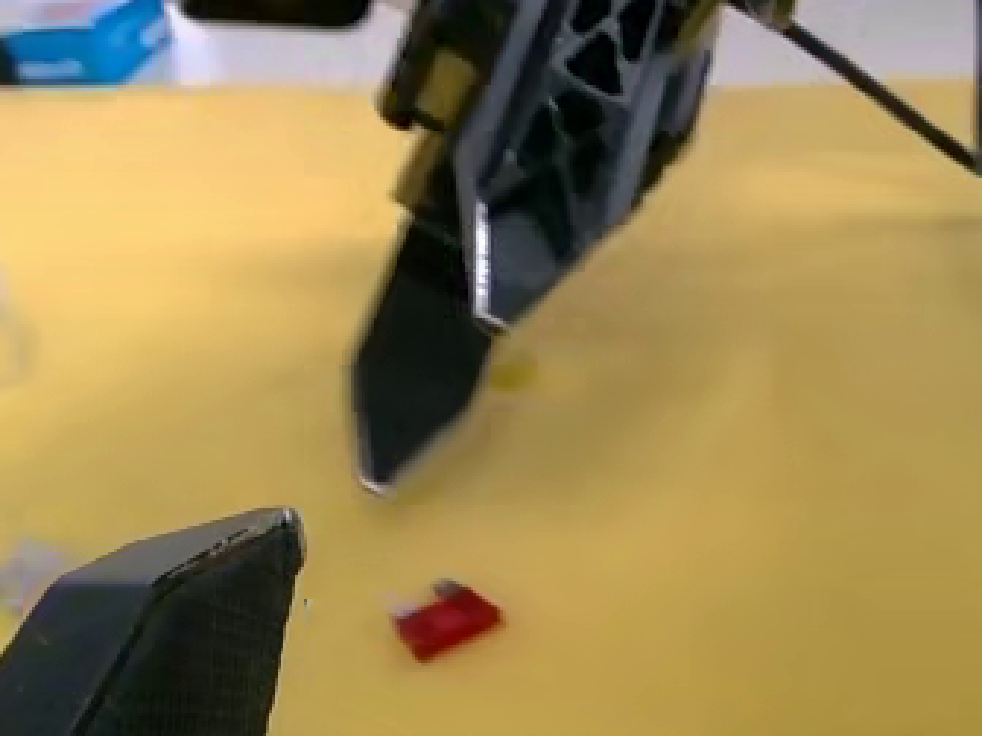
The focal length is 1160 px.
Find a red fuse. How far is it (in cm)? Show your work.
Position in the image: (457, 617)
Edge pixels: (401, 638), (482, 597)
Size in the image = √((482 − 401)² + (638 − 597)²) = 91 px
True size ≈ 1.8 cm
Distance from the camera = focal length × true size ÷ size in the image = 1160 × 1.8 ÷ 91 = 22.9 cm
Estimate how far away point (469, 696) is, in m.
0.211
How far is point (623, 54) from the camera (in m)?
0.222
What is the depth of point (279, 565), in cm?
9.8
